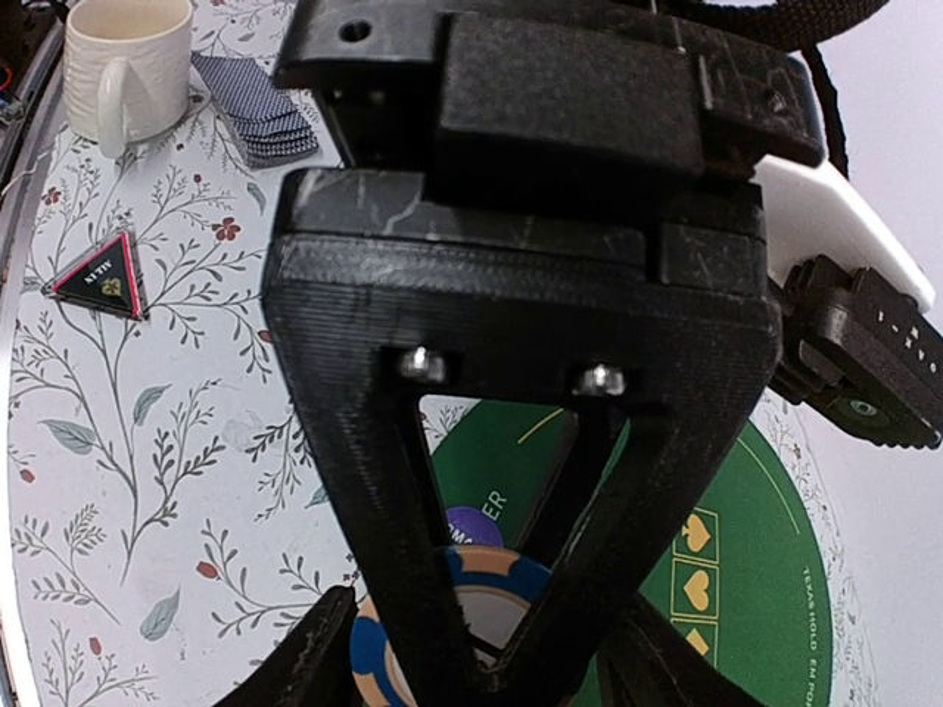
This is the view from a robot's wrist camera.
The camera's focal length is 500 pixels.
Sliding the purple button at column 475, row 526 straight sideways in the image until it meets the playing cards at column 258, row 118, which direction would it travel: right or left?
left
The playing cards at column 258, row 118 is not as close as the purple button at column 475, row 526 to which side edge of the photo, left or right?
right
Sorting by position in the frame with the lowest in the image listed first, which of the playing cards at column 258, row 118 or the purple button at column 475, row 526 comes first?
the purple button
